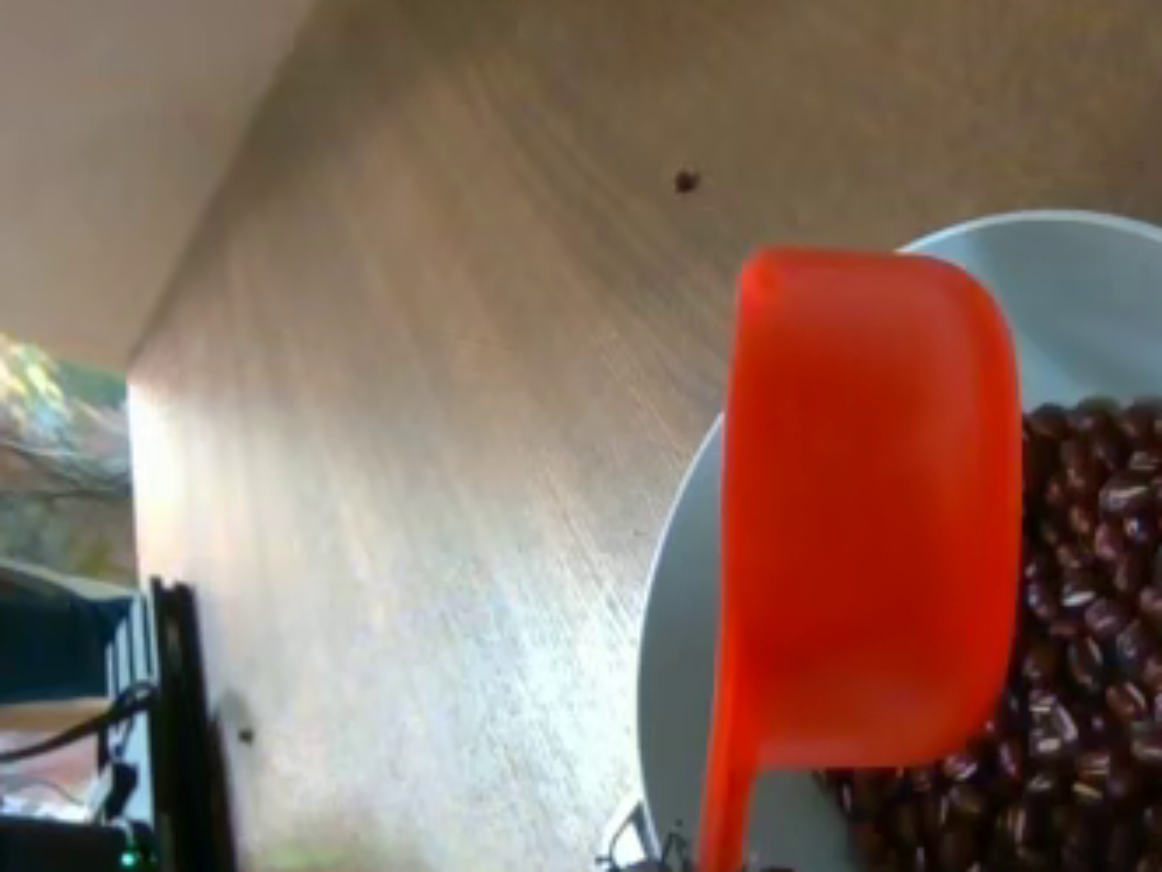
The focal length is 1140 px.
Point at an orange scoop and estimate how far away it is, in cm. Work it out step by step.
Location: (869, 513)
Endpoints: (856, 766), (886, 252)
Apparent size = √((886 − 856)² + (766 − 252)²) = 515 px
True size ≈ 4.8 cm
Distance = focal length × true size / apparent size = 1140 × 4.8 / 515 = 10.6 cm
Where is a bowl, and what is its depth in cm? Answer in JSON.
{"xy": [1142, 320], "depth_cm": 16.9}
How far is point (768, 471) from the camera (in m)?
0.100
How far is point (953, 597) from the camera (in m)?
0.098
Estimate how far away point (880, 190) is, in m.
0.322
